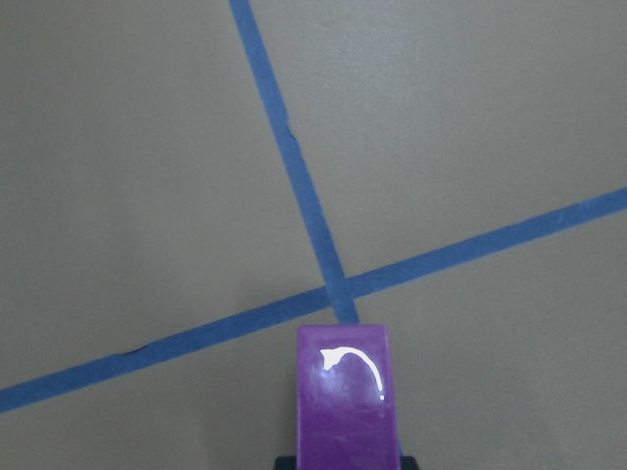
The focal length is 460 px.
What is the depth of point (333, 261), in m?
0.211
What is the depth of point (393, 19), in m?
0.235
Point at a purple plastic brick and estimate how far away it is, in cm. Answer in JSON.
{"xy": [347, 413], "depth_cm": 15.2}
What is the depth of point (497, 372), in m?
0.200
